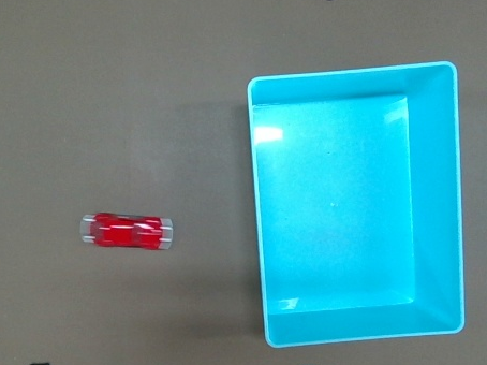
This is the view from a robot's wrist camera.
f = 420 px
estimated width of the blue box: 251mm.
